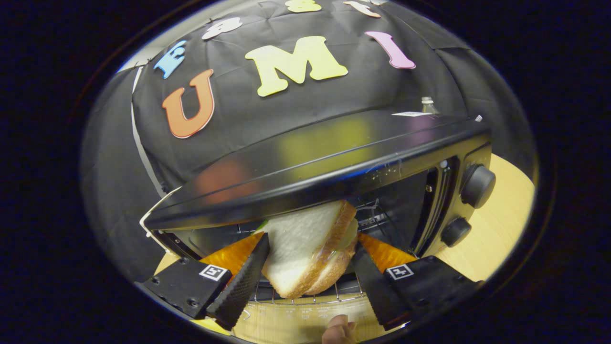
Tell me the distance from the viewpoint to the open toaster oven at pixel <334, 157>. I need it in inches.
Approx. 3.4 inches
How far is the spot at pixel <238, 122> from where the picture was taken (inches)?
Approx. 18.8 inches
Compute the depth of the spot at pixel <300, 87> in camera coordinates. I need it in inches.
Approx. 17.7 inches
